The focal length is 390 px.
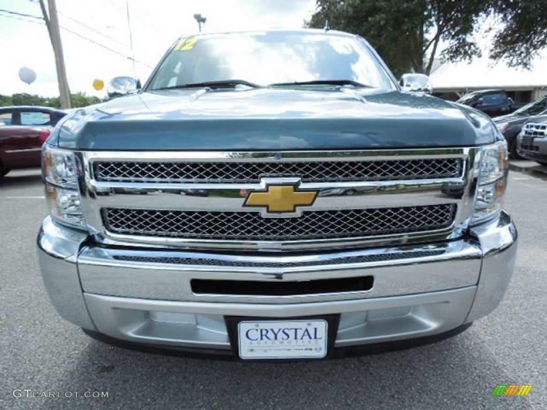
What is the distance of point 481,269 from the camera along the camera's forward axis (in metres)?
1.55

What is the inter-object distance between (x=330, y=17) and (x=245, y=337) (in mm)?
21263

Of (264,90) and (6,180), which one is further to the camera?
(6,180)

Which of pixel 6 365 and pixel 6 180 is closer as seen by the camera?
pixel 6 365

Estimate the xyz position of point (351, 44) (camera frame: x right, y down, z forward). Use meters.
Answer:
(0.60, -1.25, 3.04)

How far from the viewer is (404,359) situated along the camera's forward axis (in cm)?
211

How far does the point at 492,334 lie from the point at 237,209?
1.85 meters

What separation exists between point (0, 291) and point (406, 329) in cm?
298

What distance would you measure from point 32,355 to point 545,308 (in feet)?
10.5

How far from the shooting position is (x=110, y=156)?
1.47m

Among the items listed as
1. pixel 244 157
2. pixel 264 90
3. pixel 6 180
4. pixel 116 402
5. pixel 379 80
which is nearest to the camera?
pixel 244 157

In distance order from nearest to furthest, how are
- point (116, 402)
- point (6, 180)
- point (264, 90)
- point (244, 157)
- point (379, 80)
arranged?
1. point (244, 157)
2. point (116, 402)
3. point (264, 90)
4. point (379, 80)
5. point (6, 180)

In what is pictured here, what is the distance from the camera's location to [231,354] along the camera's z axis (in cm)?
156

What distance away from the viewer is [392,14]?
1684 cm

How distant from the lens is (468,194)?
5.13 feet

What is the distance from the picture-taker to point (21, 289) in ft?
9.89

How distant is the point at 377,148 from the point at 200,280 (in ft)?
2.73

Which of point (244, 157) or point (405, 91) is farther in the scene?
point (405, 91)

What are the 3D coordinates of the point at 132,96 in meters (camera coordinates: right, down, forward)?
(-0.81, -0.63, 2.25)

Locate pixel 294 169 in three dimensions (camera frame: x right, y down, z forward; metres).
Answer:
(0.08, -0.13, 1.46)

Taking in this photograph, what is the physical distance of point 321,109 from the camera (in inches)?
64.3

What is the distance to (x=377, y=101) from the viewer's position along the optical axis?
6.12 feet

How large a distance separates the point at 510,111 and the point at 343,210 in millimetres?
17874
